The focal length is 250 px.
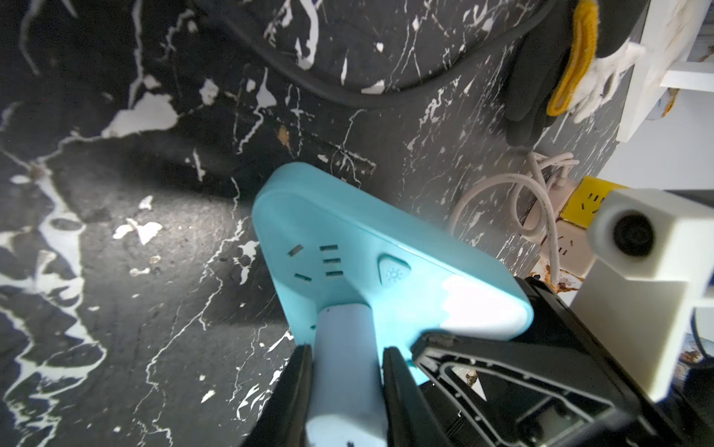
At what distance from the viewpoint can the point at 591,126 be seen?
0.345m

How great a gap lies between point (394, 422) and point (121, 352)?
0.425 ft

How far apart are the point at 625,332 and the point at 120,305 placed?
22.8 centimetres

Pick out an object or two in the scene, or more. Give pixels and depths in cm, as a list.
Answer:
- light button [394,271]: 10.2 cm

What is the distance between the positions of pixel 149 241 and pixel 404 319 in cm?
11.4

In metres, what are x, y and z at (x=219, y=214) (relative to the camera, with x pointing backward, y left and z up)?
(-0.114, 0.059, 0.002)

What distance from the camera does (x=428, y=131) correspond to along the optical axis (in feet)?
0.544

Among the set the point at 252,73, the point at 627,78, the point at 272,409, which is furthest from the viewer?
the point at 627,78

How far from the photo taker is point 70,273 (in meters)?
0.093

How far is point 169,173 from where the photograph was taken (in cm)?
9.7

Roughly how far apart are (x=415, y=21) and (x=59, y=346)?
209 mm

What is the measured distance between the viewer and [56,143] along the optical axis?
77 millimetres

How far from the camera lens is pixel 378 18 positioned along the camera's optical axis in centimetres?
11.4

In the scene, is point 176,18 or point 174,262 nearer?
point 176,18

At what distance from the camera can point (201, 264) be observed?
0.120 m

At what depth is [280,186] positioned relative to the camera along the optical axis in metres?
0.089

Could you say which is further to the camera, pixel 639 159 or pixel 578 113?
pixel 639 159

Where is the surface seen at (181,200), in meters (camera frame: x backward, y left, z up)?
(-0.103, 0.069, 0.007)
